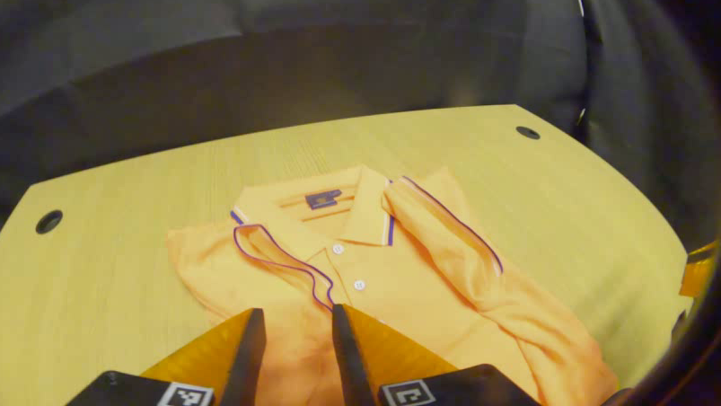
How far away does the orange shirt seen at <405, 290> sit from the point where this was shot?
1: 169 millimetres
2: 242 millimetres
2

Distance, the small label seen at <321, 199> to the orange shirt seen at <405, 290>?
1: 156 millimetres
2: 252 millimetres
1

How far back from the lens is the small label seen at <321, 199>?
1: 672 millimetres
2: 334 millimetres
2

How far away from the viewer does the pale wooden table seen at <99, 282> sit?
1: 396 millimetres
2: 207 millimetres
2

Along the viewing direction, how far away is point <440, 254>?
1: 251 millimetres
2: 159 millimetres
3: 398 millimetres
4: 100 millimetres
1

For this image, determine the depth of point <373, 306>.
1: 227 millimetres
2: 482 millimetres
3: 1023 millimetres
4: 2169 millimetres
1

